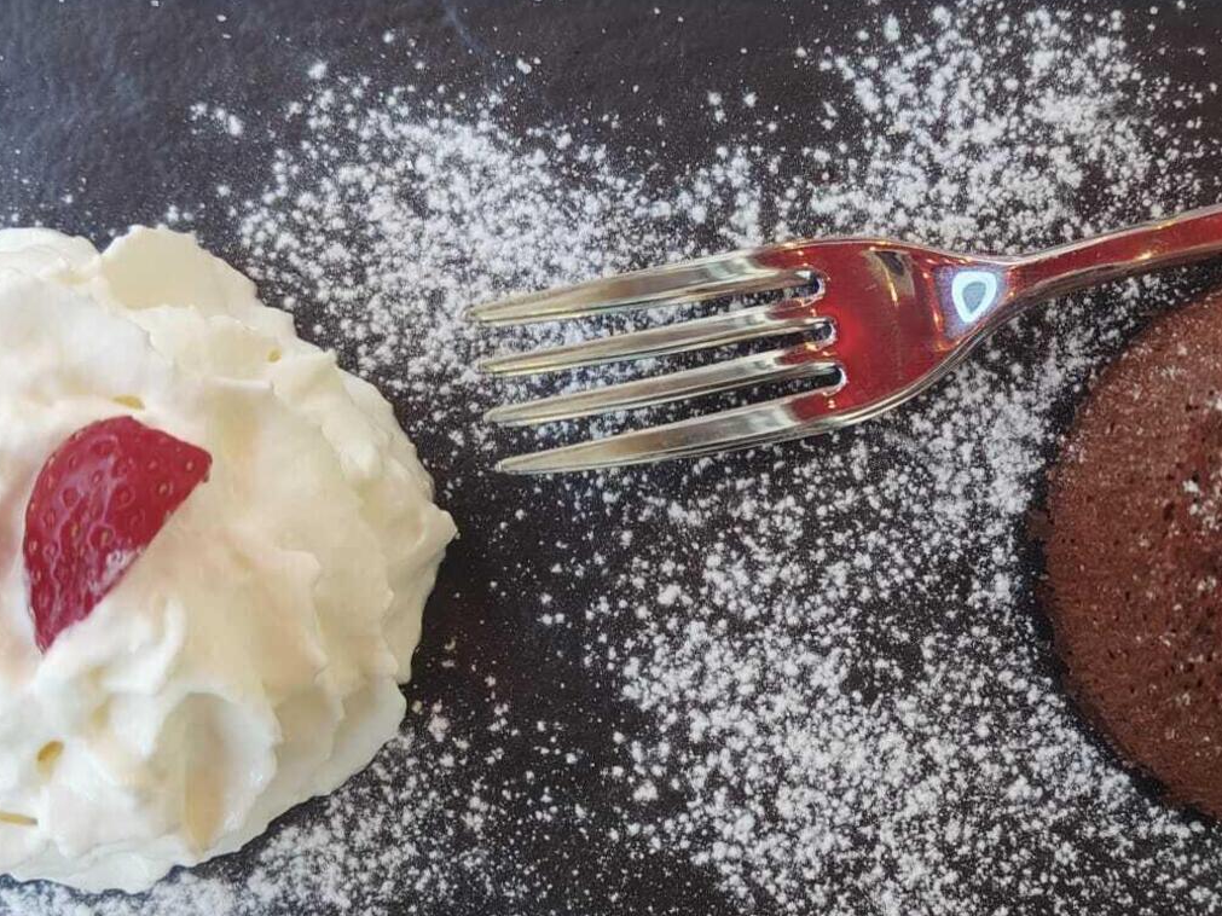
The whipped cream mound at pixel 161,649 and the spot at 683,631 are 7cm apart.
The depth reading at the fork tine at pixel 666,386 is 21cm.
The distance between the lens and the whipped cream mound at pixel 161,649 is 18cm.
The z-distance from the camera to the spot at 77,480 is 17cm.
